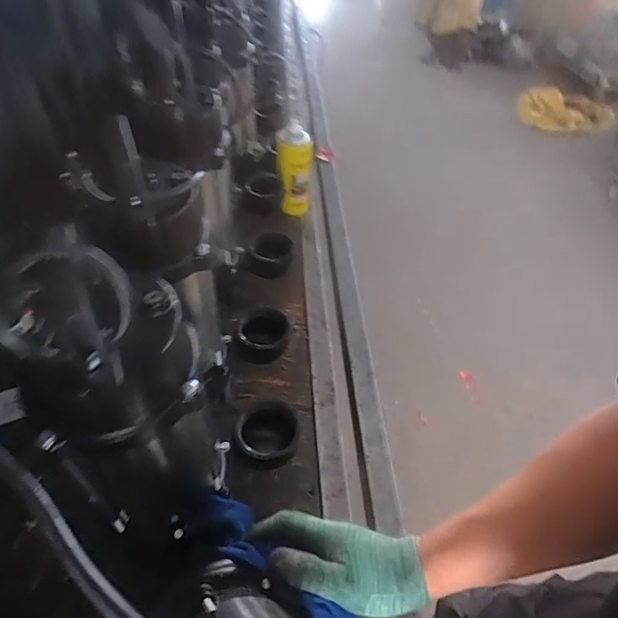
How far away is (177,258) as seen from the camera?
0.409m

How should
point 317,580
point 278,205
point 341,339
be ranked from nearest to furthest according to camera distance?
point 317,580 < point 341,339 < point 278,205

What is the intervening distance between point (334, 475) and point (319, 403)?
4.22 inches

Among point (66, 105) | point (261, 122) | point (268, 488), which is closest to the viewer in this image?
point (66, 105)

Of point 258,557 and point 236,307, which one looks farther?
point 236,307

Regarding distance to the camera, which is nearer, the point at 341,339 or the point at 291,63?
the point at 341,339

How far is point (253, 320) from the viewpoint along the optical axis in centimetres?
65.8

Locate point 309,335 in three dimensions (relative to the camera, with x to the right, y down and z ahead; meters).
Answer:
(0.001, 0.044, 0.751)

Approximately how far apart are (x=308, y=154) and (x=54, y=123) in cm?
49.4

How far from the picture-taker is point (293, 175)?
2.972 feet

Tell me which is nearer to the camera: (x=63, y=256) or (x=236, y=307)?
(x=63, y=256)

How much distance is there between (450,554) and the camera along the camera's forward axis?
0.380 metres

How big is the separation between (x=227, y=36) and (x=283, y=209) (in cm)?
31.7

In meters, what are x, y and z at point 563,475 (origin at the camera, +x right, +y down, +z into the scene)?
(0.212, 0.138, 0.378)

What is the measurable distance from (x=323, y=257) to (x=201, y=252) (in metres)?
0.463

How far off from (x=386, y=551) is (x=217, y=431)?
25.0 cm

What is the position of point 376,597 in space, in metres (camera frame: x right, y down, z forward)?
(0.055, 0.235, 0.371)

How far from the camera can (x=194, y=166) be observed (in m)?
0.564

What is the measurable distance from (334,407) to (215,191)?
0.343 m

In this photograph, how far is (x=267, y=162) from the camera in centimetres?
91.5

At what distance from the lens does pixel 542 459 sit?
38.8 centimetres

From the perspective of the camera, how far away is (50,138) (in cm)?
47.4

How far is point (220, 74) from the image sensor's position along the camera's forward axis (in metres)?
0.691
